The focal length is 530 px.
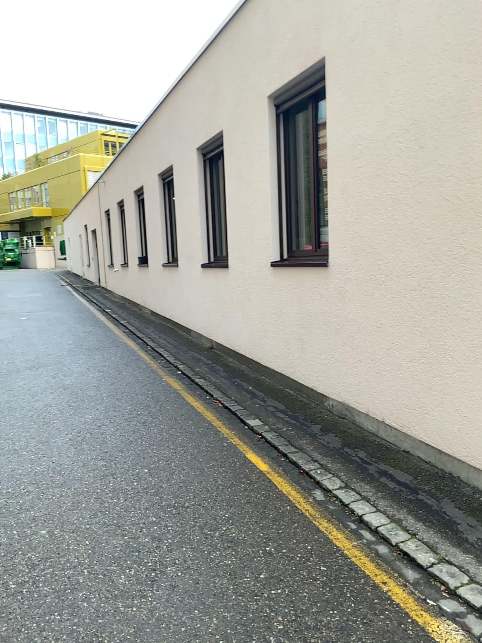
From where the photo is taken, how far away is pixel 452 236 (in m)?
3.28

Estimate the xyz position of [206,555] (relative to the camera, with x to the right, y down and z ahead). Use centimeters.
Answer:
(-17, 123, 272)

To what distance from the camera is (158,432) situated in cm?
450

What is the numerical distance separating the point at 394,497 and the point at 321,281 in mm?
2140

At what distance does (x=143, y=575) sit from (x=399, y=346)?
2324 millimetres

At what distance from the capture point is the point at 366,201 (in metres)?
4.09

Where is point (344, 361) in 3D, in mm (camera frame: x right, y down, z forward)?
(895, 406, 4594)

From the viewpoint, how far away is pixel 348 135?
4242 mm

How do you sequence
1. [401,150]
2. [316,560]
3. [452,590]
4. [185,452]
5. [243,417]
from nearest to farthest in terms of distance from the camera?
[452,590], [316,560], [401,150], [185,452], [243,417]

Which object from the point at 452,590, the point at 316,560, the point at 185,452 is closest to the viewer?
the point at 452,590

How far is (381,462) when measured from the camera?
12.2ft

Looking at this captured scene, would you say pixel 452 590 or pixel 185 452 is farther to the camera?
pixel 185 452

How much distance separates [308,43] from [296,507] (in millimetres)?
4062

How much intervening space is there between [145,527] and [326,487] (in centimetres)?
120

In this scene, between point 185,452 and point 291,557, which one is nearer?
point 291,557

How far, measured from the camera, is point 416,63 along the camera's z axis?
344 centimetres

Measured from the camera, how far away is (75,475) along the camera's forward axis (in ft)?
11.9

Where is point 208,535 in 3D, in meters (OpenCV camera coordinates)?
(-0.17, 1.20, 2.91)

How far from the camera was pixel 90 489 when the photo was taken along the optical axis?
3.42m

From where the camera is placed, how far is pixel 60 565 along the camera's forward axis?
8.60ft

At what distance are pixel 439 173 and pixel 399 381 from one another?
150 centimetres

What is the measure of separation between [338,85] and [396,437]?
2832 mm
